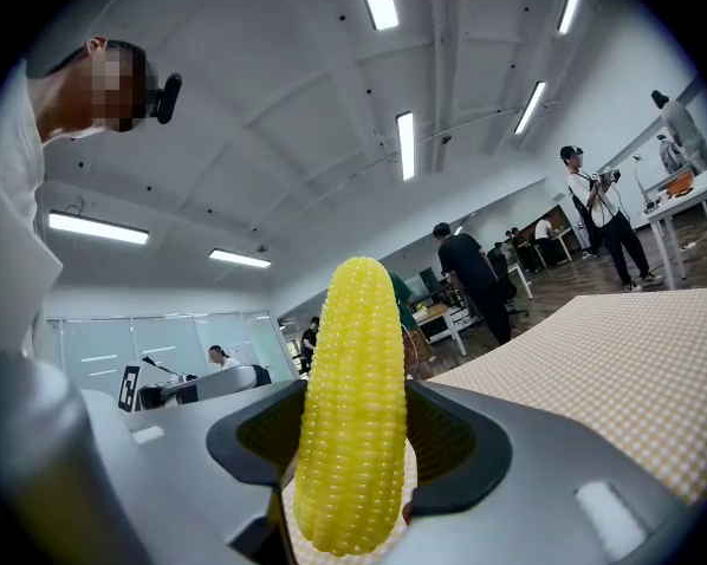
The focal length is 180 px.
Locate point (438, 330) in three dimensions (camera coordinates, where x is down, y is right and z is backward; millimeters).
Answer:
(1056, 1877, -3661)

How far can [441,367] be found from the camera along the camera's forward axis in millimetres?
2241

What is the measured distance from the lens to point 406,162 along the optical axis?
225.3 centimetres

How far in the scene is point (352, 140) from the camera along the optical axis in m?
2.50

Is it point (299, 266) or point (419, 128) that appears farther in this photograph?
point (299, 266)

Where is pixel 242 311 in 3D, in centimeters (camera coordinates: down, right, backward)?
(63.5, -248.6, -362.3)

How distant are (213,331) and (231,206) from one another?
7.445 ft

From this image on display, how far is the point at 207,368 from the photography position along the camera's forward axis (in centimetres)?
226.7

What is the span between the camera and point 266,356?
11.940 ft

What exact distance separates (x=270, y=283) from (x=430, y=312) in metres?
4.19

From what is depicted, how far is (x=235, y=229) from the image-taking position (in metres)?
3.05

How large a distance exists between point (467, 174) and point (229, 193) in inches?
190.43

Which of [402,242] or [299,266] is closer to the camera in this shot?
[402,242]

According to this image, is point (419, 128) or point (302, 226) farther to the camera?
point (302, 226)

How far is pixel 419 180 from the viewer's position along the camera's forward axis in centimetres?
371.5

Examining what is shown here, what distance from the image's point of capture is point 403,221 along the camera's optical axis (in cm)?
383.4

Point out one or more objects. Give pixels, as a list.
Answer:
- yellow corn cob [352,422]

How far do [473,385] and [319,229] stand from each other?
4439mm
